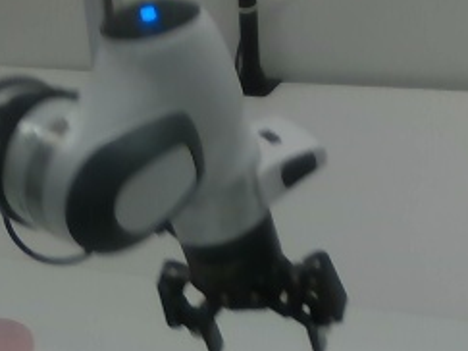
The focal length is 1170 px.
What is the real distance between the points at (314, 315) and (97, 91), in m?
0.295
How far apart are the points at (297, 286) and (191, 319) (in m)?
0.096
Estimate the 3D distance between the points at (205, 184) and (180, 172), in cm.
5.6
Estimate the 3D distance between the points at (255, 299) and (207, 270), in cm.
5.8
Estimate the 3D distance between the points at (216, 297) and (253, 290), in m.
0.032
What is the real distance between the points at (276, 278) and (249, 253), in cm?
4.8
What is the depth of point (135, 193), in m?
0.763
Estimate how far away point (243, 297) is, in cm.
95.0
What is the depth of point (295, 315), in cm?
94.1
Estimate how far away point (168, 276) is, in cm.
96.4
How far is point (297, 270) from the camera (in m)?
0.919
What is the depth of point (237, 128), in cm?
82.3
